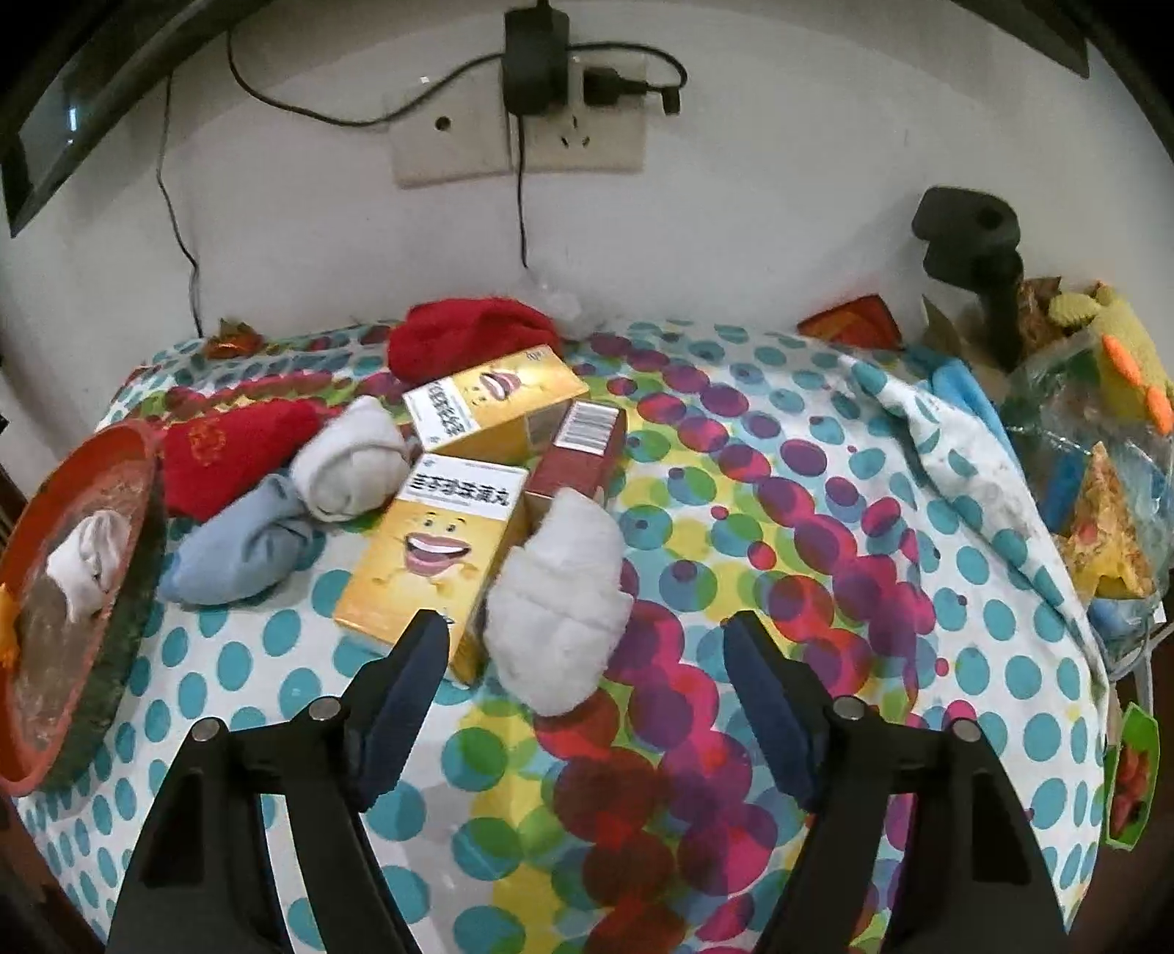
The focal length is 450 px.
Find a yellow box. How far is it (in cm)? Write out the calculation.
Position in the image: (499, 412)
Edges: (422, 442), (584, 384)
Apparent size = sqrt((584 - 422)**2 + (442 - 384)**2) = 172 px
True size ~ 8.3 cm
Distance from the camera = focal length * true size / apparent size = 450 * 8.3 / 172 = 21.7 cm
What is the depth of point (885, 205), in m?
0.216
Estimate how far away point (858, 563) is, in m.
0.180
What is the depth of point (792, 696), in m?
0.074
